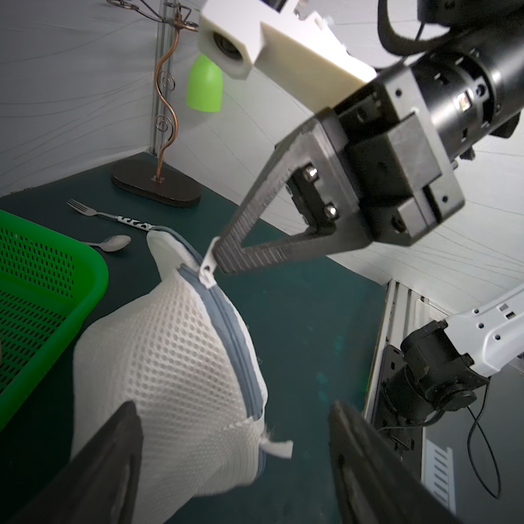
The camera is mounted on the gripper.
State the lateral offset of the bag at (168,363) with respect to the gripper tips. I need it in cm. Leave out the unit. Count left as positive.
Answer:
3.2
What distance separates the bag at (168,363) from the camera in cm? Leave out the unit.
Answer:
13.7
